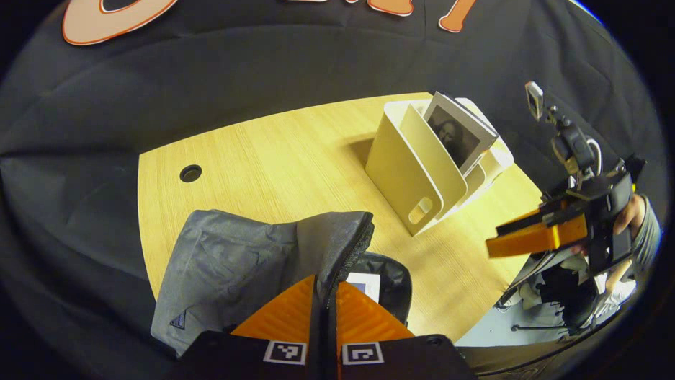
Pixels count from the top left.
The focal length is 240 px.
Judging by eye, the surface at 241,86 is 48.3 centimetres from the camera.
The surface at 298,156 lies at a distance from the surface at 250,160 of about 12.0 centimetres.
The range from the camera to the surface at 128,161 is 44.7 centimetres.
The nearer to the camera, of the surface at 189,52 and the surface at 250,160, is the surface at 189,52.
